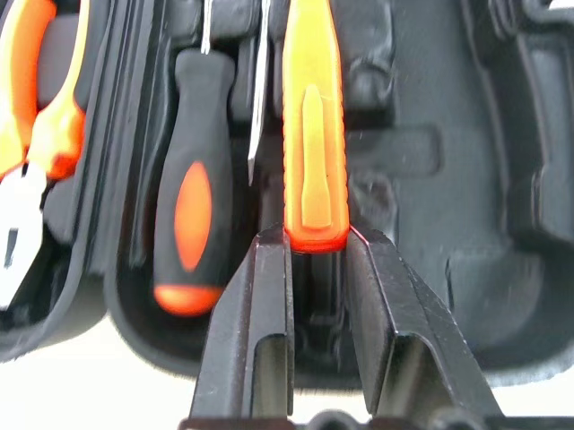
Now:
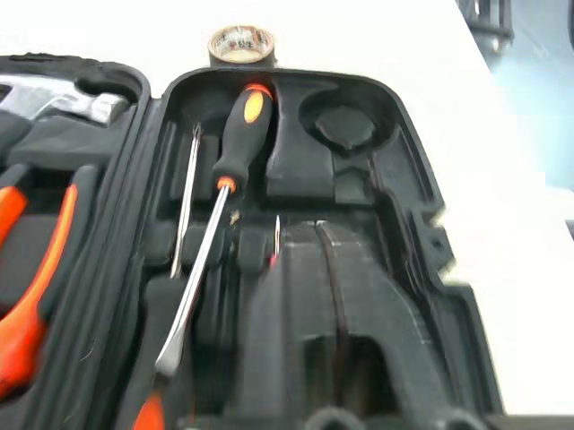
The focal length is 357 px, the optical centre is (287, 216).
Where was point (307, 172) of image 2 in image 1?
out of view
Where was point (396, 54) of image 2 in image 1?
out of view
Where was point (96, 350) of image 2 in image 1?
[130, 126]
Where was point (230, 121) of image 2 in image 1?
out of view
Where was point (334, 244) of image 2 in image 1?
moved
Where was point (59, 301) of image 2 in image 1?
[91, 86]
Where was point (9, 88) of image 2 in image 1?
out of view
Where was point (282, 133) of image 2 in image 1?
out of view
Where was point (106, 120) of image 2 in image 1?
out of view
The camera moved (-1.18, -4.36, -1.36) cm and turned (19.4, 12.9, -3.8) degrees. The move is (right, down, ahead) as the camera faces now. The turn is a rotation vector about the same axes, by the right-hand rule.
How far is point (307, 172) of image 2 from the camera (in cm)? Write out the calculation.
Match in image 1: out of view, so can't triangulate
Estimated depth ~ 18.2 cm
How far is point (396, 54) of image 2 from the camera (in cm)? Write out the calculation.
Match in image 1: out of view, so can't triangulate
Estimated depth ~ 29.5 cm
